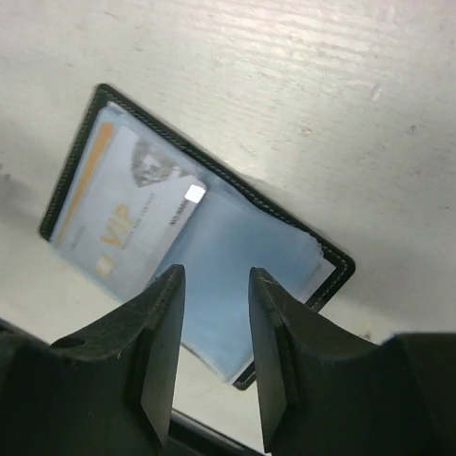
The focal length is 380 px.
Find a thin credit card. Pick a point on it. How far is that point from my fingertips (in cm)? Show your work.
Where the fingertips would meet: pixel (215, 273), depth ≈ 14.9 cm
Thin credit card: pixel (131, 199), depth ≈ 19.3 cm
Ahead = object depth − fingertip depth = 19.3 − 14.9 = 4.4 cm
Right of the fingertips ≈ -4.4 cm
Down from the fingertips ≈ -3.2 cm
Total distance = √(ahead² + right² + down²) = √(4.4² + (-4.4)² + (-3.2)²) = 7.0 cm
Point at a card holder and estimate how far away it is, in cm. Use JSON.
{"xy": [226, 197], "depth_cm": 18.0}
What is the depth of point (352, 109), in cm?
15.7
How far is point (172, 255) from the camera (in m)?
0.195
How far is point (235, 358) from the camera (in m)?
0.205
